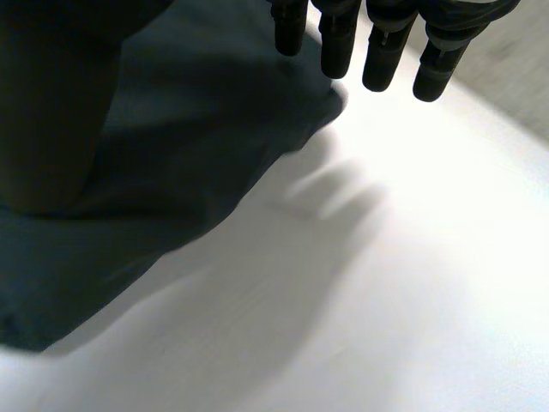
the surface at x=370, y=297 depth value: 0.175 m
the surface at x=350, y=104 camera depth: 0.325 m
line length the surface at x=370, y=297 to the surface at x=434, y=312: 0.041 m
farther of the surface at x=348, y=314 and the surface at x=350, y=178: the surface at x=350, y=178
the surface at x=192, y=376 observed depth: 0.120 m
camera-to-surface at x=255, y=225 distance: 0.179 m
